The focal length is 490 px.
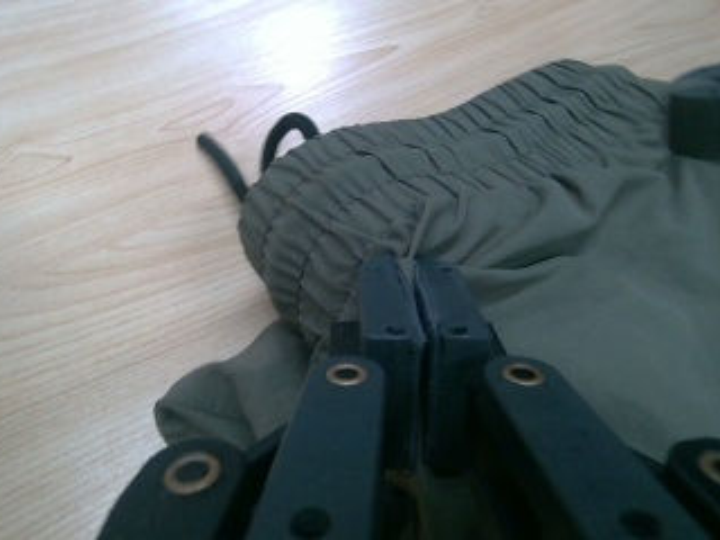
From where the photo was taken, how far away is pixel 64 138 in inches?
8.00

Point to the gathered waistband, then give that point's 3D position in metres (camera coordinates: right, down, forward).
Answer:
[417,178], at (0.017, -0.027, 0.144)

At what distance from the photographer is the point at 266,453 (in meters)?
0.065

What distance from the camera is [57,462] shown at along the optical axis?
5.47 inches

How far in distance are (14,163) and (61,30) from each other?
0.296ft

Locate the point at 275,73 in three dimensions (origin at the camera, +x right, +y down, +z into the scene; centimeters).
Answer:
(-4.2, -9.8, 24.1)

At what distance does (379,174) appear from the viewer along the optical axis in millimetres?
141

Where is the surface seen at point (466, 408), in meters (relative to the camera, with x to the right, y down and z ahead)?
(0.018, 0.023, 0.080)

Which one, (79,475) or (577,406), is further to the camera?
(79,475)

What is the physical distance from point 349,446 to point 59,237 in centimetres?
16.7

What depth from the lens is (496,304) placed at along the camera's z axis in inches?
5.08

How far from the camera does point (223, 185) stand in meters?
0.200

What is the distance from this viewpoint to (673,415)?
0.106 meters

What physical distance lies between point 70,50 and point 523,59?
0.235m

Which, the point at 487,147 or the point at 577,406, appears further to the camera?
the point at 487,147

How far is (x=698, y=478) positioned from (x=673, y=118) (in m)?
0.155

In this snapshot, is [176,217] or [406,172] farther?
[176,217]

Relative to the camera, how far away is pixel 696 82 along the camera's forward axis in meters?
0.168

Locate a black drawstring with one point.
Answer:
(271, 142)
